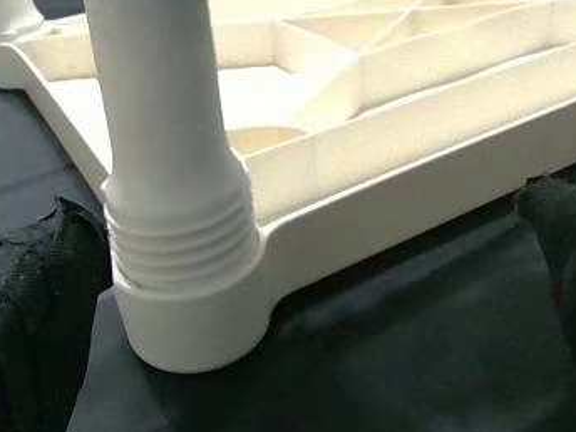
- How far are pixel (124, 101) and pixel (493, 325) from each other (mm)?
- about 145 mm
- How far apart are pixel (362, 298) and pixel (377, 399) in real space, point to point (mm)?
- about 43 mm
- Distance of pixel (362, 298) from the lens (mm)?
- about 252 mm
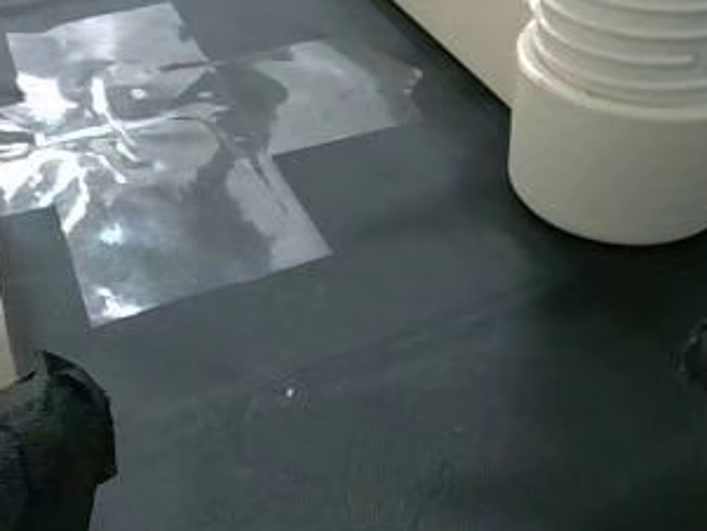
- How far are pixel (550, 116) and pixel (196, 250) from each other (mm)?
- about 85 mm
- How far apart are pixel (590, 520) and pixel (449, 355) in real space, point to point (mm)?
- about 44 mm
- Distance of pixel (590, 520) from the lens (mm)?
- about 160 mm
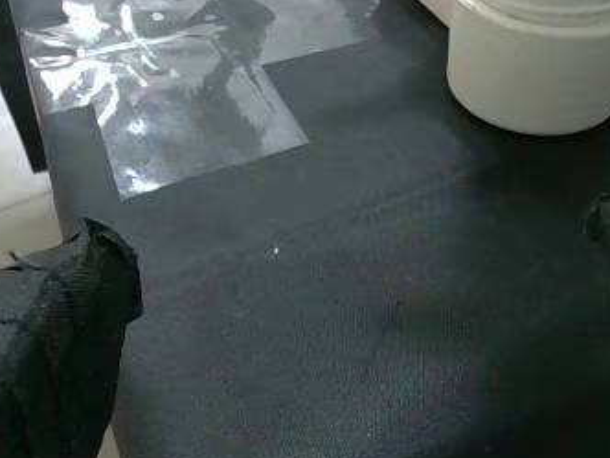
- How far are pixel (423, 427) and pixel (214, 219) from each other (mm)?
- about 77 mm
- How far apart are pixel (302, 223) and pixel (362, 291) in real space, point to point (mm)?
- about 27 mm
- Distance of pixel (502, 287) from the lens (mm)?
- about 174 mm
